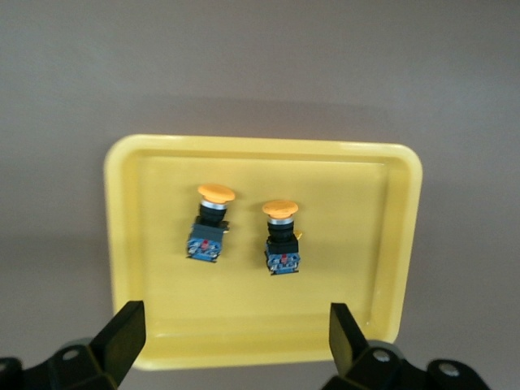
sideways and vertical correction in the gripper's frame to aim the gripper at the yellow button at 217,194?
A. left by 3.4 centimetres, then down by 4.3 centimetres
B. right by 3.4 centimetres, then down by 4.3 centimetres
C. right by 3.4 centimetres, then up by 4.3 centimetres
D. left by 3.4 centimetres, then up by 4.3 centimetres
D. left by 3.4 centimetres, then up by 4.3 centimetres
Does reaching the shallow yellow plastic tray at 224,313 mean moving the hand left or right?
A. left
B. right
A. left
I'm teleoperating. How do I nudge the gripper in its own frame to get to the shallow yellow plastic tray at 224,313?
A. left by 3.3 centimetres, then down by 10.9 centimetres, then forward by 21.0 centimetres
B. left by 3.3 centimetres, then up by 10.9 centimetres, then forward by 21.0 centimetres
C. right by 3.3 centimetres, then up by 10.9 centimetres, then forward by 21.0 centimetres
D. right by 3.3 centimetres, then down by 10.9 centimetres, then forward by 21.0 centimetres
A. left by 3.3 centimetres, then down by 10.9 centimetres, then forward by 21.0 centimetres
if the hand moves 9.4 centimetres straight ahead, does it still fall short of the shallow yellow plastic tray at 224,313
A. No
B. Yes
B. Yes
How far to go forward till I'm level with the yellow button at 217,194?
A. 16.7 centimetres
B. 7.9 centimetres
A. 16.7 centimetres
